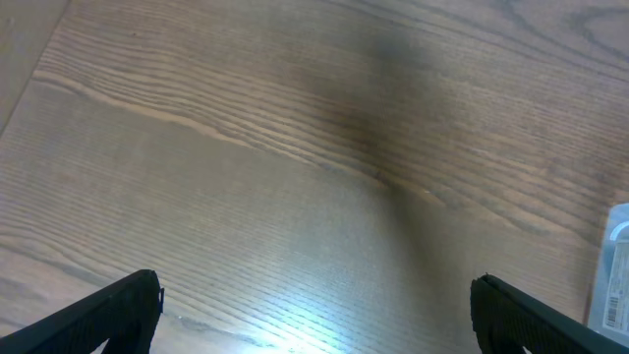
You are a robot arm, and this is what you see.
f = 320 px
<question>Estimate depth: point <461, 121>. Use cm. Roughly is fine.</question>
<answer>35</answer>
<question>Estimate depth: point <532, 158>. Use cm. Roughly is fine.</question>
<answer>34</answer>
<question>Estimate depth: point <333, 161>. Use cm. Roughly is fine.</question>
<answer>35</answer>
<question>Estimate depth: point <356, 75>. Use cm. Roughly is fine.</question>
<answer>37</answer>
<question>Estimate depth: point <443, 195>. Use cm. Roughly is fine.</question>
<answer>34</answer>
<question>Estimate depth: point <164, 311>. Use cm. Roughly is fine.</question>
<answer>33</answer>
